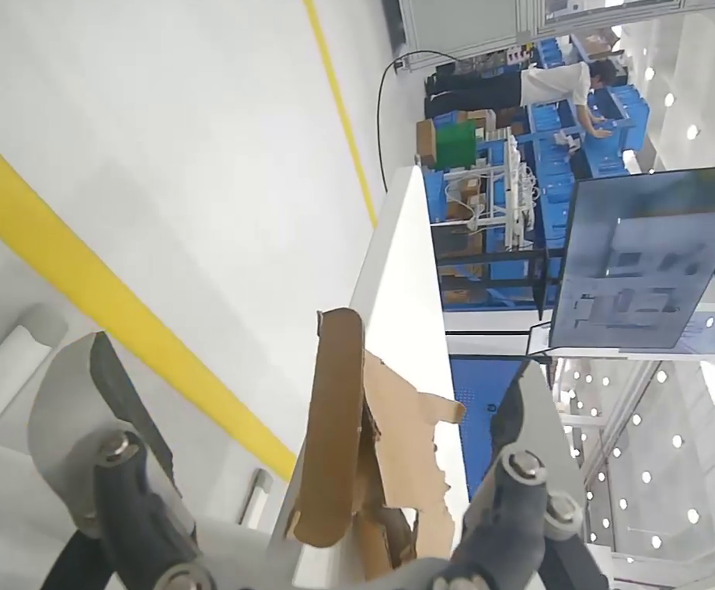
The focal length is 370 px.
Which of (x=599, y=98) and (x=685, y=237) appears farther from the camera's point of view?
(x=599, y=98)

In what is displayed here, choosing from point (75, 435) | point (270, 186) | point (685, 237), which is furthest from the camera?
point (685, 237)

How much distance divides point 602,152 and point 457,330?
79.76 inches

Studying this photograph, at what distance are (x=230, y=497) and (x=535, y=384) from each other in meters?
1.055

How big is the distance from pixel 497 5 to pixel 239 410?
2665mm

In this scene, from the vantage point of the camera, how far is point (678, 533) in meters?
4.661

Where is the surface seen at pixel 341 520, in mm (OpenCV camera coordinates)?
(-4, 54, 83)

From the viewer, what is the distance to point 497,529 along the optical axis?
6.7cm

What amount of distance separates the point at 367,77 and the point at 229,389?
6.259 feet

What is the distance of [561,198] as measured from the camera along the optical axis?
3.273 meters

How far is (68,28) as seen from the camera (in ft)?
1.998

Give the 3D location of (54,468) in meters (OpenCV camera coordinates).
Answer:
(-0.068, 0.038, 0.072)

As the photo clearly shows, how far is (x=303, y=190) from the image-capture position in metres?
1.403

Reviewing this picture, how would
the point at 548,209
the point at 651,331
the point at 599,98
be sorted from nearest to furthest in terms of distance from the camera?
the point at 651,331 → the point at 548,209 → the point at 599,98

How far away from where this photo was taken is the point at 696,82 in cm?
479.7

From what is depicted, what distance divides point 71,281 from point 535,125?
4.505 metres

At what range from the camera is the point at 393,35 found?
2.745 meters

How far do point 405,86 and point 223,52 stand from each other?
2.384m

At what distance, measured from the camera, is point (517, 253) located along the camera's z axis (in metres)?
2.637

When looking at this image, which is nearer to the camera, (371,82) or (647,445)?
(371,82)

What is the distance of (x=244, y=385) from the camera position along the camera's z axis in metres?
1.012

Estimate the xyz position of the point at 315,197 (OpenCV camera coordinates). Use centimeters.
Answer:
(-16.5, -37.5, 148.9)

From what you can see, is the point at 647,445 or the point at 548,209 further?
the point at 647,445
